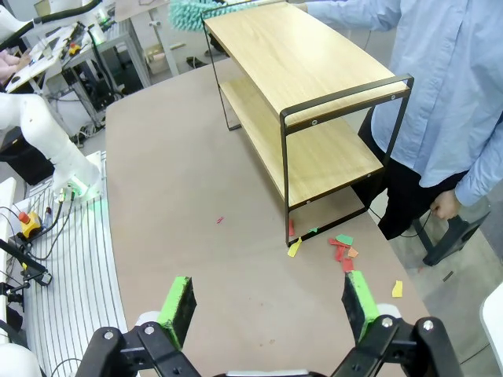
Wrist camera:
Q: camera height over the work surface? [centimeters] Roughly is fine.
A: about 57 cm
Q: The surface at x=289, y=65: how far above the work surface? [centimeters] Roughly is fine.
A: about 34 cm
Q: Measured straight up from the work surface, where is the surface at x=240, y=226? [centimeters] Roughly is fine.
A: about 0 cm
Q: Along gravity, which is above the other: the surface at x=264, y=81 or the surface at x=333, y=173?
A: the surface at x=264, y=81
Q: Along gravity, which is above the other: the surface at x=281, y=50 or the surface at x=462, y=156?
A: the surface at x=281, y=50
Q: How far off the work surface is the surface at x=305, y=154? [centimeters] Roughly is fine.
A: about 16 cm
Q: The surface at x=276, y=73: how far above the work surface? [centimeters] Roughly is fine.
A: about 34 cm
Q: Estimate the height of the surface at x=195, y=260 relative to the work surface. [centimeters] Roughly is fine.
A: about 0 cm
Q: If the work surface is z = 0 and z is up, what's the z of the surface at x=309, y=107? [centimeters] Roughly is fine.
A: about 36 cm
